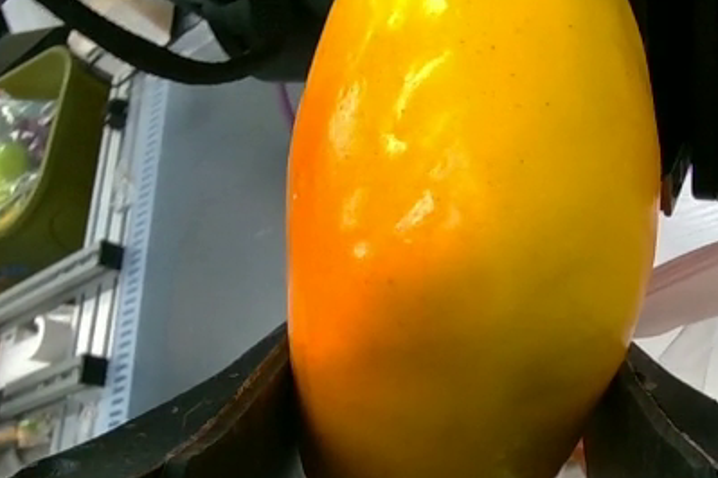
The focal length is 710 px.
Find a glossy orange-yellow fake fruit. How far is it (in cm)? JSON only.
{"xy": [472, 209], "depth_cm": 8.2}
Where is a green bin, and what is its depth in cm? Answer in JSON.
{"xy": [47, 230], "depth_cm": 88.4}
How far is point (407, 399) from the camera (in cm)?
9.4
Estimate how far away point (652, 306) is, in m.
0.390
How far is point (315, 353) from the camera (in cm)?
9.9
